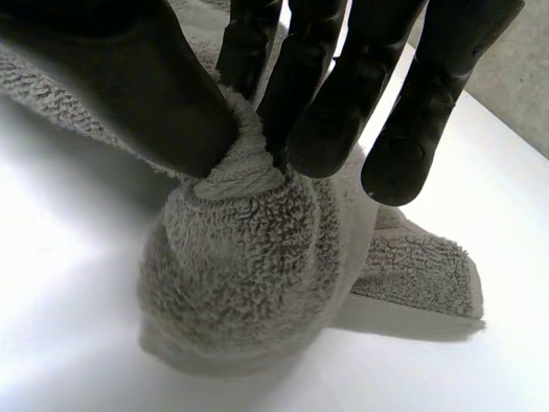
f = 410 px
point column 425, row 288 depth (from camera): 234mm
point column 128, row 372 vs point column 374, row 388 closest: Point column 128, row 372
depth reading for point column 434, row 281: 237mm
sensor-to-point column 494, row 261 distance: 312mm
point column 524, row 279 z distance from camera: 310mm
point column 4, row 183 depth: 172mm
